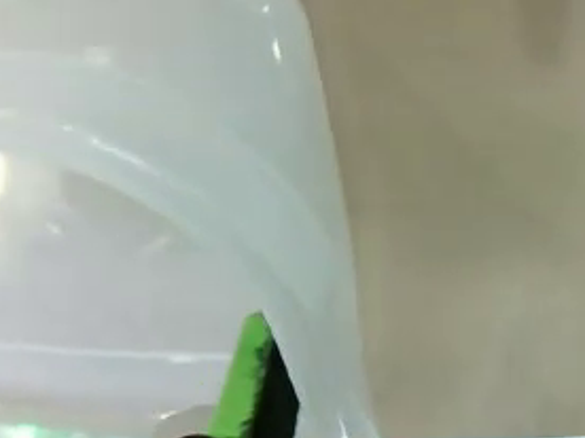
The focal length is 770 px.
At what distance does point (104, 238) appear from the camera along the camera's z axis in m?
0.22

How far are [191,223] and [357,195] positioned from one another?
0.04 metres

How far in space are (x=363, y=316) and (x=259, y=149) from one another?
69 millimetres

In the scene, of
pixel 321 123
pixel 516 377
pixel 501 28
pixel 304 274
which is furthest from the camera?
pixel 516 377

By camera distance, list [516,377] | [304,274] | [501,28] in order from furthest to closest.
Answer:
[516,377] → [304,274] → [501,28]

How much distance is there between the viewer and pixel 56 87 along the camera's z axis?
18.8 centimetres

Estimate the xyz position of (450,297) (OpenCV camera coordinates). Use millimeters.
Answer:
(45, 23, 219)

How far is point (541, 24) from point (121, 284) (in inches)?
5.67

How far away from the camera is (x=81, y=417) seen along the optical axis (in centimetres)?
27.5

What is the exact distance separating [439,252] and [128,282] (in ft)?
0.31

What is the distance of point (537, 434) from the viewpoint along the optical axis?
255 millimetres

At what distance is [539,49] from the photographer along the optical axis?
0.16m

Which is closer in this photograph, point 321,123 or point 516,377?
point 321,123

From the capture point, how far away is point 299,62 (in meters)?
0.17

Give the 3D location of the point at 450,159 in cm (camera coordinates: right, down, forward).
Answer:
(3.9, -1.5, 18.8)

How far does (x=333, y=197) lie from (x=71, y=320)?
0.349ft

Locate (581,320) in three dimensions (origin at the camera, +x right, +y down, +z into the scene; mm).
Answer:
(85, 31, 216)

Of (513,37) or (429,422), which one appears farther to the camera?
(429,422)

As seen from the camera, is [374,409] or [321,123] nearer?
[321,123]

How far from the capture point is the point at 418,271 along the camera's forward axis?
215 millimetres

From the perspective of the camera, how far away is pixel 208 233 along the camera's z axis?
205 millimetres

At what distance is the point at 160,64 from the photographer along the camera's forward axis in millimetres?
179
